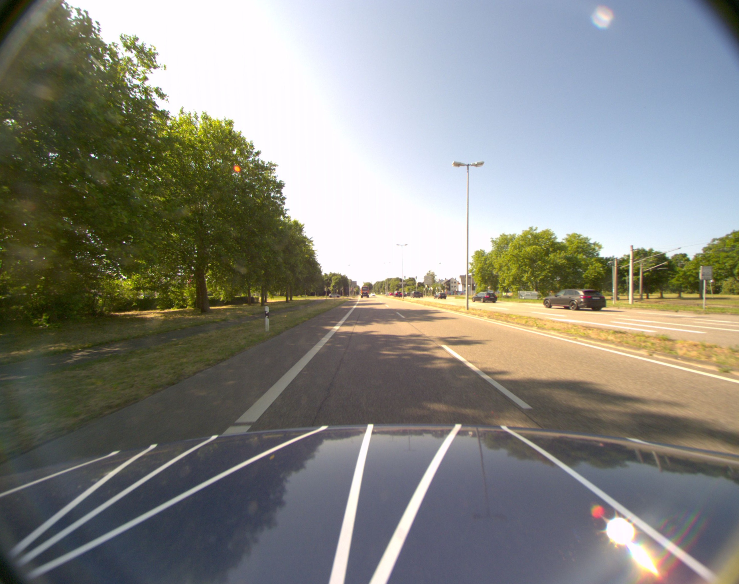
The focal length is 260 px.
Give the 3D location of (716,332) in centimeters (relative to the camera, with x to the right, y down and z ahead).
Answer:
(1288, 138, 966)

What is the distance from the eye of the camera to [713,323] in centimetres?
1238

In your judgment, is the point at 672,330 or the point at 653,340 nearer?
the point at 653,340

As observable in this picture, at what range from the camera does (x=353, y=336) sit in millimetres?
9789

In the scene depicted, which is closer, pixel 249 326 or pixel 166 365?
pixel 166 365

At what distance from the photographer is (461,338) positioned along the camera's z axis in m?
8.80

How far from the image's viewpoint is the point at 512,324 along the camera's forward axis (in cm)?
1119

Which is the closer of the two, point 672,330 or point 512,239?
point 672,330

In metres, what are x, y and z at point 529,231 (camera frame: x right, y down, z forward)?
(30.95, -12.34, 50.66)

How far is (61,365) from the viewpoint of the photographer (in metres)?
7.03

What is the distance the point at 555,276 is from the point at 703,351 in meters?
50.9

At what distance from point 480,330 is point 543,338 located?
2.35 m

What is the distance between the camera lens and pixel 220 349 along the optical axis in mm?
7944

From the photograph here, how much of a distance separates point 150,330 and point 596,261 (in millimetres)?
72047

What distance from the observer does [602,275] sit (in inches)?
2069

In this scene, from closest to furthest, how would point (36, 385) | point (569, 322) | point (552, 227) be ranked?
1. point (36, 385)
2. point (569, 322)
3. point (552, 227)

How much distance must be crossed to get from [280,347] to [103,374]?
399 cm

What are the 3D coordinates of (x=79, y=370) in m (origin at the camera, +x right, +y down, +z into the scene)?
(-7.00, 1.82, 6.25)

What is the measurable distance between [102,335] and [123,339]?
3288 millimetres

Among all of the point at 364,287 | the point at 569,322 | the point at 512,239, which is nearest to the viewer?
the point at 569,322

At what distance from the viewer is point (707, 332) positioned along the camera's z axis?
9.59 m

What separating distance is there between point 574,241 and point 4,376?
75.9 m

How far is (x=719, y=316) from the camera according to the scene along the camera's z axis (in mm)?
15903
